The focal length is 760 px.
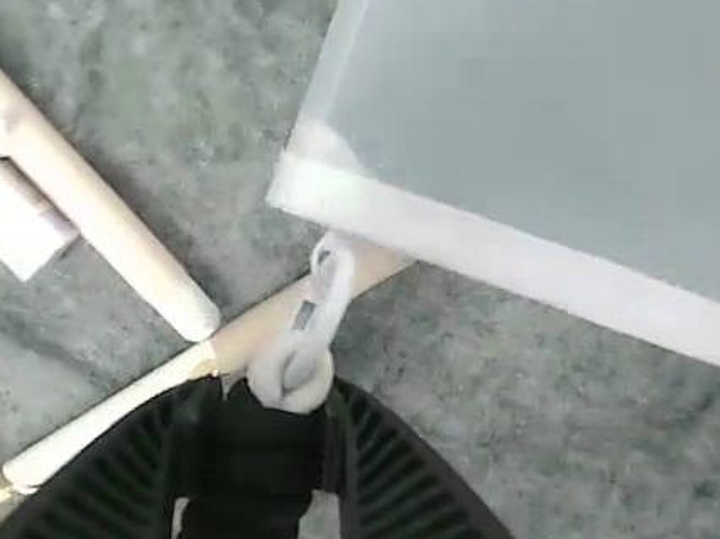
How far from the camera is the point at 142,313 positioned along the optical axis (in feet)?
0.612

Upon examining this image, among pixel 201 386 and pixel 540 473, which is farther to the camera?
pixel 540 473

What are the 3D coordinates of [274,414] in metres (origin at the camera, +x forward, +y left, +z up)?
(0.124, 0.014, -0.024)

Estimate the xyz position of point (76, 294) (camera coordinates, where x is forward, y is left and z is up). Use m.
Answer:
(0.185, 0.070, -0.006)

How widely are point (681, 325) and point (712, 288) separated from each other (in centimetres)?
1.1

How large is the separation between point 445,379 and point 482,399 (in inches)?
0.43

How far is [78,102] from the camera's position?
17.3cm

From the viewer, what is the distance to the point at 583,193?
0.180 metres

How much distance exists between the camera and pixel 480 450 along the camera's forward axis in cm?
19.7

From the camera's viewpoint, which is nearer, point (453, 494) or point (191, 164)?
point (453, 494)

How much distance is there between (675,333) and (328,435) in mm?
104

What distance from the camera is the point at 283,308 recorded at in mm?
182

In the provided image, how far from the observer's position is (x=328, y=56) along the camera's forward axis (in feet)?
0.562

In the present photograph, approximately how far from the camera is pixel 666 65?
0.569 feet

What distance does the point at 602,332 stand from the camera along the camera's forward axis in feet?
0.622

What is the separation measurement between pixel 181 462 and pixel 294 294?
72mm

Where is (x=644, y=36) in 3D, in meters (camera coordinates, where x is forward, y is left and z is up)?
(0.172, -0.062, 0.051)

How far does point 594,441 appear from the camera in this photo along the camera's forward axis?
0.197 m

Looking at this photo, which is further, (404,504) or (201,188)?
(201,188)

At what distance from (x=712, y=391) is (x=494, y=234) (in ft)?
0.224

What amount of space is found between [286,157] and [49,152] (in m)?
0.054
